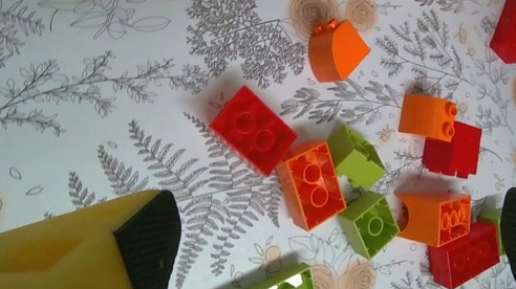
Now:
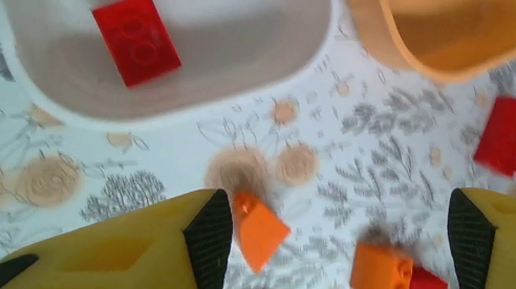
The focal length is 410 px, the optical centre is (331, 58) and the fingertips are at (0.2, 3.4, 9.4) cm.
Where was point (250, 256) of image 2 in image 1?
[338, 64]
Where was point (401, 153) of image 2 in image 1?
[438, 26]
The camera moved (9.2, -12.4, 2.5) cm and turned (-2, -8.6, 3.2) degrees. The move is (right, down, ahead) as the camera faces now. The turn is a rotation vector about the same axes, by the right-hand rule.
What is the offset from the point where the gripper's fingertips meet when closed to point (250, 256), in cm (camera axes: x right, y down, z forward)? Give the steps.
Same point in image 1: (338, 64)
Lens distortion: small
With the camera's turn undone = (338, 64) rotated by (2, 8.6, -3.2) degrees = (400, 48)
Shift in y = 48 − 256 = -208 px
Pixels from centre = 48 − 58 = -10 px
Depth = (focal length × move down − pixels from centre × move ahead) / shift = (410 × (-12.4) − (-10) × 2.5) / (-208) = (-5084 − (-25)) / (-208) = -5059 / (-208) = 24.3 cm
Right of the camera ≈ -4.9 cm
Down from the camera ≈ 11.9 cm
Offset = (right, down, depth) − fingertips = (-4.9, 11.9, 24.3) − (0.2, 3.4, 9.4) = (-5.1, 8.5, 14.9) cm
Between the fingers? no
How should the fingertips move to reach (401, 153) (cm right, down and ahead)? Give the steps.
Same point in image 1: (438, 26)
Lens distortion: small
With the camera's turn undone = (438, 26) rotated by (2, 8.6, -3.2) degrees = (505, 1)
Shift in y = 1 − 153 = -152 px
Pixels from centre = 1 − 58 = -57 px
Depth = (focal length × move down − pixels from centre × move ahead) / shift = (410 × (-12.4) − (-57) × 2.5) / (-152) = (-5084 − (-142.5)) / (-152) = -4941.5 / (-152) = 32.5 cm
Right of the camera = (x − centre x) × depth / focal length = (401 − 331) × 32.5 / 410 = 5.5 cm
Down from the camera = (y − centre y) × depth / focal length = (153 − 58) × 32.5 / 410 = 7.5 cm
Offset = (right, down, depth) − fingertips = (5.5, 7.5, 32.5) − (0.2, 3.4, 9.4) = (5.3, 4.1, 23.1) cm
Between the fingers? no
